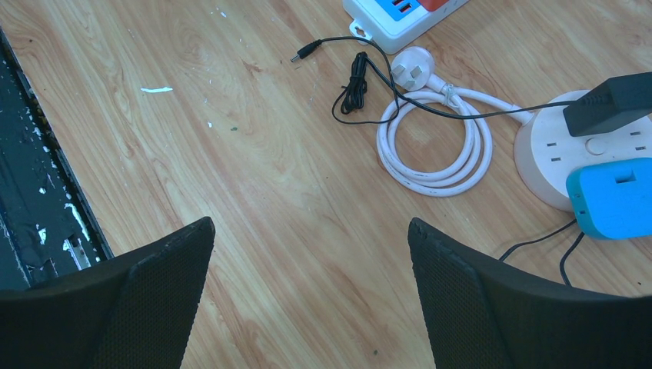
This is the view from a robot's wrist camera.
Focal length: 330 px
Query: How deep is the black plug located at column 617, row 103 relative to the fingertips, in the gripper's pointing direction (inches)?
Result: 4.1 inches.
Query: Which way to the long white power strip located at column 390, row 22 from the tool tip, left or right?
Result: Right.
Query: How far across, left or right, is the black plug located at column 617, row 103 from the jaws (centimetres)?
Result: Right: 20.4 centimetres.
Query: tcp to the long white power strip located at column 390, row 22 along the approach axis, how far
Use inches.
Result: 8.8 inches.
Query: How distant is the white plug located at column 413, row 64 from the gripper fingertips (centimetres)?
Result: 20.6 centimetres.
